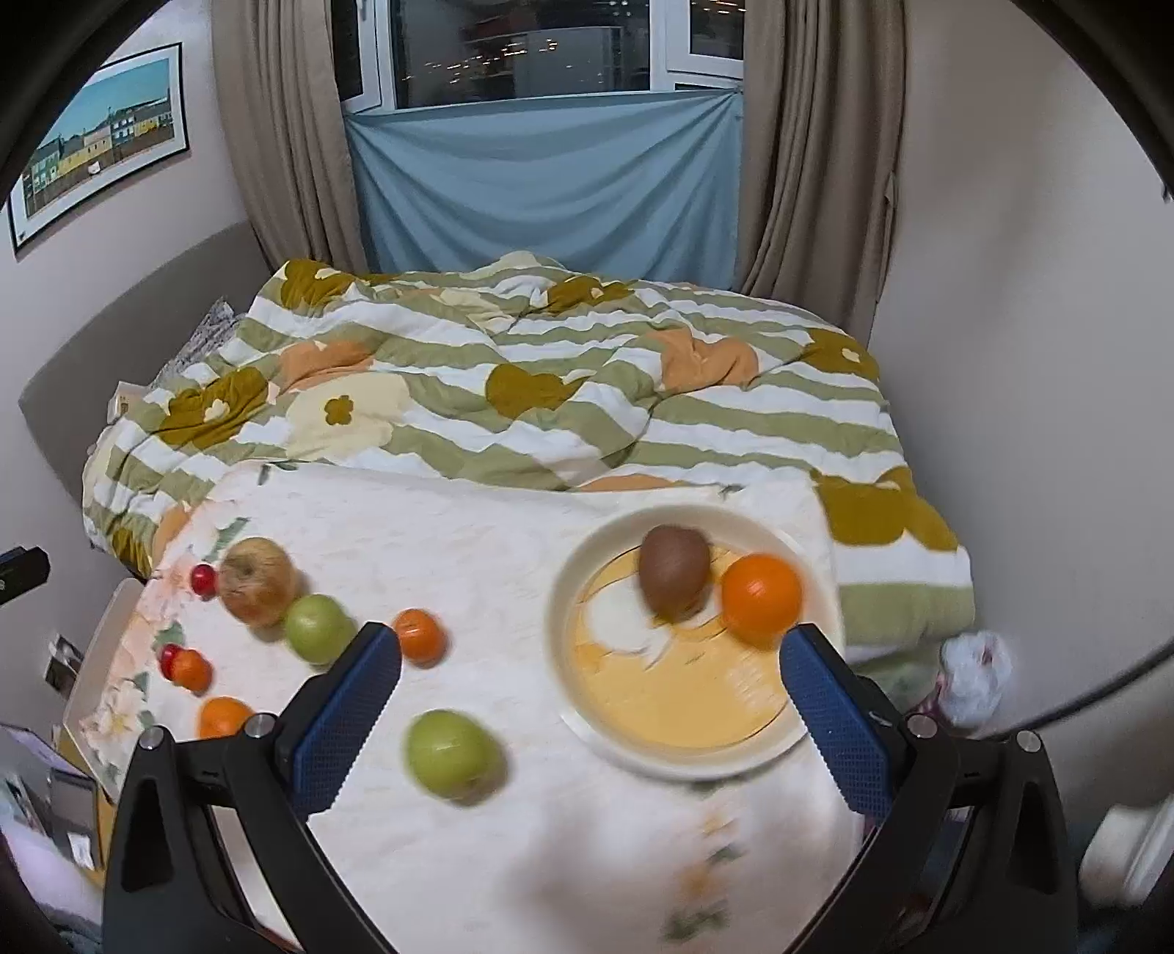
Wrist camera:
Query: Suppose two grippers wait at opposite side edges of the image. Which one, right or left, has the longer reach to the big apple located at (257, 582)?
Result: right
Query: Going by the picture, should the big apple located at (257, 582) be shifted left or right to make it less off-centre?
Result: right
